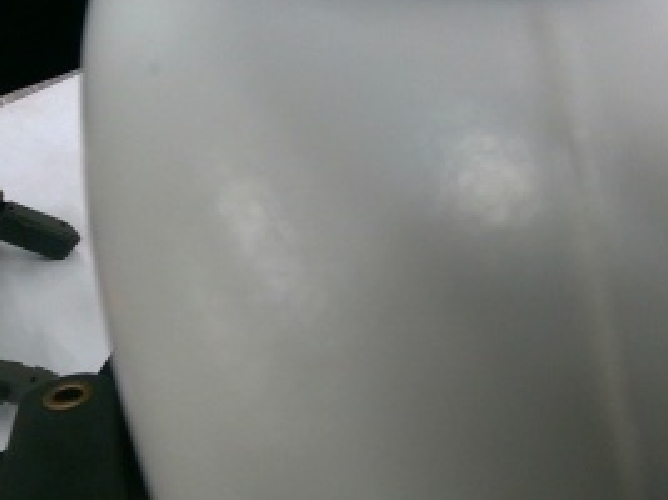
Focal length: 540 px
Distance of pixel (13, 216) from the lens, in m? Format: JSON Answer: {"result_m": 0.276}
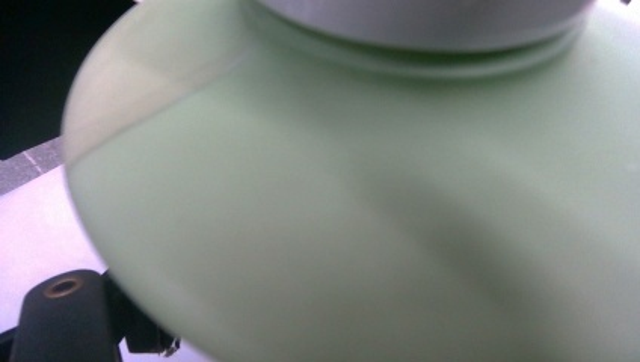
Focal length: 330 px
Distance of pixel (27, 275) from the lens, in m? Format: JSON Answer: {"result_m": 0.294}
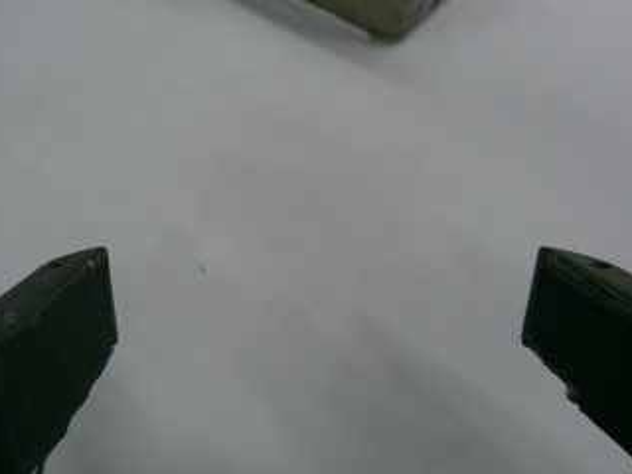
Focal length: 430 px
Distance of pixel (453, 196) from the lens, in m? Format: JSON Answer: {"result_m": 0.164}
